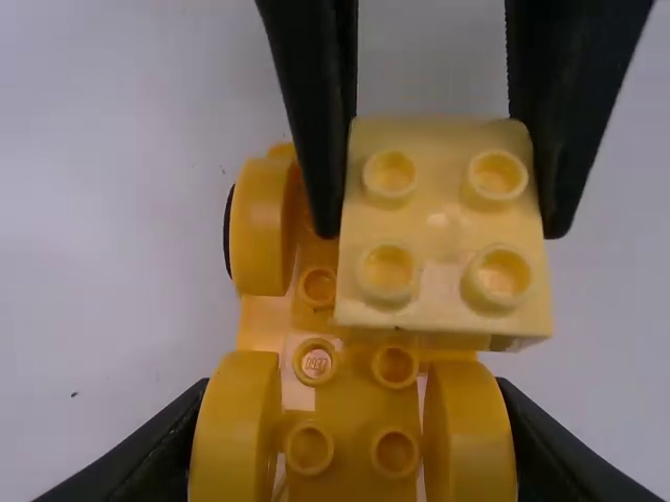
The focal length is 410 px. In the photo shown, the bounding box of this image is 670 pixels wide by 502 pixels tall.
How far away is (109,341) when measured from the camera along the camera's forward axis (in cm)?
11.4

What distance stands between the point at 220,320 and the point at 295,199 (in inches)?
1.72

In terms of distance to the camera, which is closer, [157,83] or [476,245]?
[476,245]

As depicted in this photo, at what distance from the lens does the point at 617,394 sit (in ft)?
0.333

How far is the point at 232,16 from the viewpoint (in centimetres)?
15.6

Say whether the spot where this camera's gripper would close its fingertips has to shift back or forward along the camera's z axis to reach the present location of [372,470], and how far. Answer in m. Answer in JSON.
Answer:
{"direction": "back", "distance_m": 0.038}

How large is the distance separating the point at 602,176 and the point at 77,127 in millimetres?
174

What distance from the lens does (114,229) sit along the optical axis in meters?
0.126

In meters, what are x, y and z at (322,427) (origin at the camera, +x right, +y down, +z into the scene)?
(-0.004, 0.029, 0.069)

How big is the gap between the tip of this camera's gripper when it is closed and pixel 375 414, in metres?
0.023

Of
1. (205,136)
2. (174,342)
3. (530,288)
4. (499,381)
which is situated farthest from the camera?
(205,136)

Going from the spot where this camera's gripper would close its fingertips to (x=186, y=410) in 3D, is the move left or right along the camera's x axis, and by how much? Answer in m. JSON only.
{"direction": "left", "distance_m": 0.030}

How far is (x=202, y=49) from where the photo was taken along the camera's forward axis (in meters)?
0.151

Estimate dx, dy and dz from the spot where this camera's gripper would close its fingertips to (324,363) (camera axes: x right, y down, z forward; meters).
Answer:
(-0.005, -0.012, -0.009)

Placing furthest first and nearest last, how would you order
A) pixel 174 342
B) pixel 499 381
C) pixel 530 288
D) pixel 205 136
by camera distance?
pixel 205 136 → pixel 174 342 → pixel 499 381 → pixel 530 288

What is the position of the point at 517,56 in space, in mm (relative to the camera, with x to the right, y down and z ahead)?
(33, -38, 77)

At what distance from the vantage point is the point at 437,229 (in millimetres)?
66

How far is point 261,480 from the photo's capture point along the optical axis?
7.2 cm

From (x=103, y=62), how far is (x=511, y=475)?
0.182 metres

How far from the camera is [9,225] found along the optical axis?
129mm

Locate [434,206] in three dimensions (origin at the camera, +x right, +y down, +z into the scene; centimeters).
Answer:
(1.5, -0.8, 6.7)

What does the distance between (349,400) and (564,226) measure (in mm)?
51

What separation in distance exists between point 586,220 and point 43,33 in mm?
208

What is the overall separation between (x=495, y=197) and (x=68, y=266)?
0.123m

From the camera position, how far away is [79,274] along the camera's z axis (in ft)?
0.399

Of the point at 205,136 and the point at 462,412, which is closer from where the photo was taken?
the point at 462,412

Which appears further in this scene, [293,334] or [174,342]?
[174,342]
